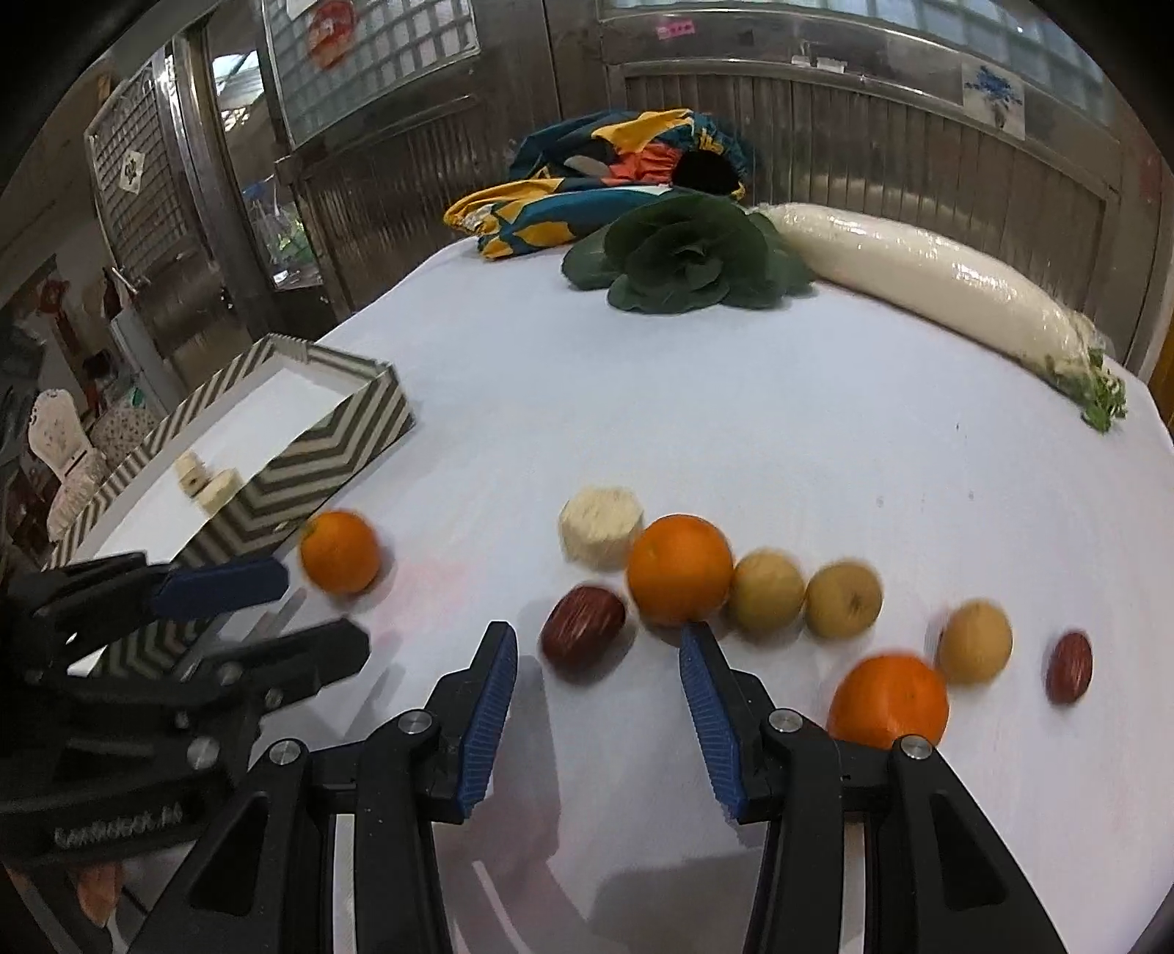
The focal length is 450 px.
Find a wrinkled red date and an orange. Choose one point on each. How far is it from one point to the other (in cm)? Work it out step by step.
Wrinkled red date: pixel (585, 621), depth ≈ 12.0 cm
Orange: pixel (682, 561), depth ≈ 11.5 cm
Gap across the image ≈ 3.0 cm
Depth gap = 12.0 - 11.5 = 0.5 cm
Distance = √(gap across the image² + depth gap²) = √(3.0² + 0.5²) = 3.0 cm
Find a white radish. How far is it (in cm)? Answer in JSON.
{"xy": [923, 260], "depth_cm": 21.3}
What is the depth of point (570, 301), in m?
0.29
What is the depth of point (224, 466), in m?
0.23
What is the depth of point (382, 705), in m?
0.13
